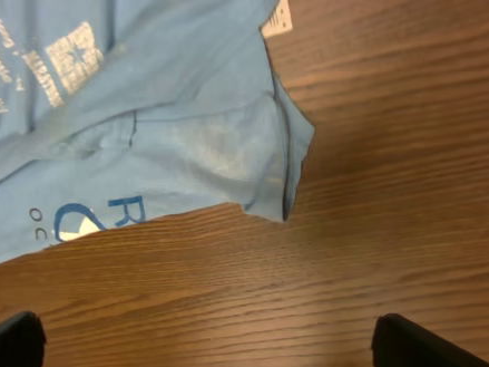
[request] How far in front of the end effector tip, along its axis, is the small white tag in cm?
[reply] 20.7
[request] How big a vertical shift, in the tool frame, aims the gripper at the small white tag in cm?
[reply] 7.7 up
[request] Work out how far left or right the small white tag is from the claw. Answer in cm.
[reply] 4.9 right
